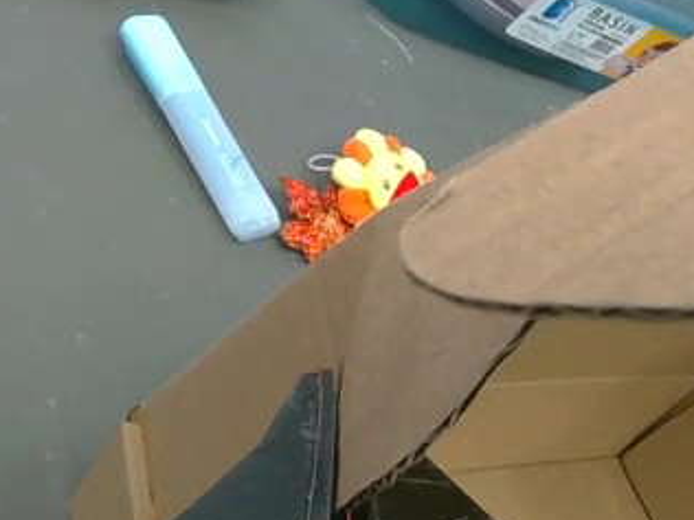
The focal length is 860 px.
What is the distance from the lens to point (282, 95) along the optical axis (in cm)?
43.4

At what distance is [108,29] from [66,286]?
0.147 m

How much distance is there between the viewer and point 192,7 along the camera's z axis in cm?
43.9

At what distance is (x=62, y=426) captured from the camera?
0.909 feet

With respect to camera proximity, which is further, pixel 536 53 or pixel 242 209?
pixel 536 53

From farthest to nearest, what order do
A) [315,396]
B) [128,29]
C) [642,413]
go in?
[128,29], [642,413], [315,396]

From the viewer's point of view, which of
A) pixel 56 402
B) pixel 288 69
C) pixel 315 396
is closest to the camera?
pixel 315 396

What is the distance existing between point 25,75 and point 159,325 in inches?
4.97

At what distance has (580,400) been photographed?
1.012 ft

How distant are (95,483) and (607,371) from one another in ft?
0.563

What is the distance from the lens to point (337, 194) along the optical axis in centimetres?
39.2

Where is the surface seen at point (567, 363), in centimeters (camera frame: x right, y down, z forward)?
(7.1, 3.3, 27.4)

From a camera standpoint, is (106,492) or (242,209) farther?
(242,209)

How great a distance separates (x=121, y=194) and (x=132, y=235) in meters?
0.021

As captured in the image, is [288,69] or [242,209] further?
[288,69]

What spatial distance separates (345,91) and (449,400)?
38.9 centimetres

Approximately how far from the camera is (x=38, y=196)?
0.325 meters

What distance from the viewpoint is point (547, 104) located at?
0.562 metres

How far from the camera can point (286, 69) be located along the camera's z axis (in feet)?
1.467

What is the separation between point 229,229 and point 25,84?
10.3 cm

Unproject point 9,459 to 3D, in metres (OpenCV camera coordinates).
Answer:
(-0.105, 0.062, 0.263)

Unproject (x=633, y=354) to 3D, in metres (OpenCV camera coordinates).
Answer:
(0.096, 0.032, 0.288)

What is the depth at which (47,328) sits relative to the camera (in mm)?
295
